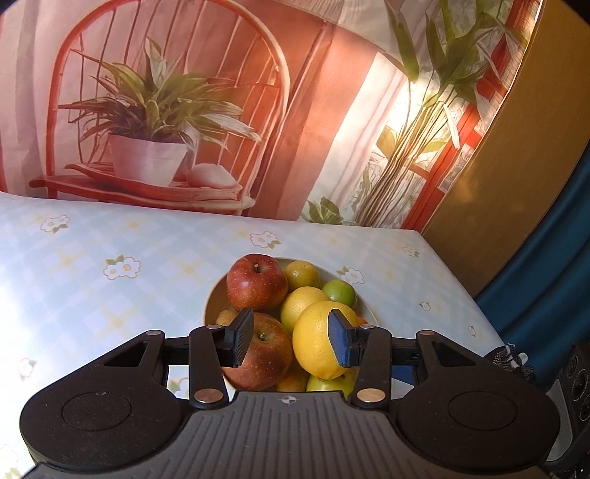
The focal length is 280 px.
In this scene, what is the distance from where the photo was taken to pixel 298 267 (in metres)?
0.310

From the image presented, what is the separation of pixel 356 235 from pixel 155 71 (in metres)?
0.445

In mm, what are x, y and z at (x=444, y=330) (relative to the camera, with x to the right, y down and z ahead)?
(248, 137, 375)

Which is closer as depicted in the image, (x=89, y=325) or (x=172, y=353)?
(x=172, y=353)

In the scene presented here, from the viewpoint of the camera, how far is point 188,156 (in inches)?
16.64

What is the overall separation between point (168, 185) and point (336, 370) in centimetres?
40.8

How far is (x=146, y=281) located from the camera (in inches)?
10.76

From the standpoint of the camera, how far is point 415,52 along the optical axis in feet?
1.236

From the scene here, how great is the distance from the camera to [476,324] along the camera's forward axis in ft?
1.355

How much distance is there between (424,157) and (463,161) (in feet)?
0.464

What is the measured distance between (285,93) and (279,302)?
12.85 inches

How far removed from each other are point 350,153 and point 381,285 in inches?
10.70

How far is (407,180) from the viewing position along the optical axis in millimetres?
598

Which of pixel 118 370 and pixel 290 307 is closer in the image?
pixel 118 370

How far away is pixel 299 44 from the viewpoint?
338mm

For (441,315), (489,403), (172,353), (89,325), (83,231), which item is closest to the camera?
(489,403)

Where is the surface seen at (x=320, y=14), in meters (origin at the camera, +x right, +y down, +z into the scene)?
(0.046, -0.351, 0.305)

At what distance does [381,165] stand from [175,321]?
50.4 centimetres

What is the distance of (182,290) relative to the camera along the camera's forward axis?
284mm

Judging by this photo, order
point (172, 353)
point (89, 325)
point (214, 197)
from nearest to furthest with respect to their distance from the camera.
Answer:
point (172, 353) < point (89, 325) < point (214, 197)

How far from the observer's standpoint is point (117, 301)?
0.786 feet

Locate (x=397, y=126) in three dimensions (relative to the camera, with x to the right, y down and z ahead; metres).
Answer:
(0.221, -0.243, 0.498)

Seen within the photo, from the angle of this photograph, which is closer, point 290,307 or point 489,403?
point 489,403
